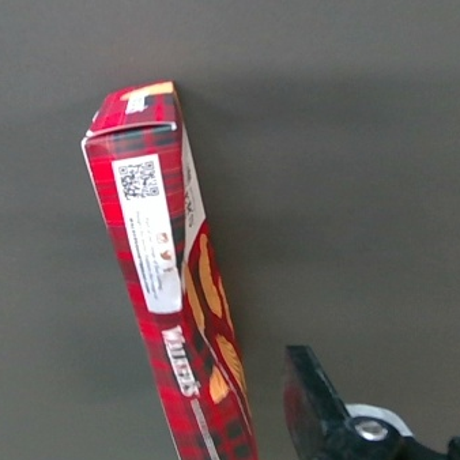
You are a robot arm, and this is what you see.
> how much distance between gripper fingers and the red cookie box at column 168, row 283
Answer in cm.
8.0 cm
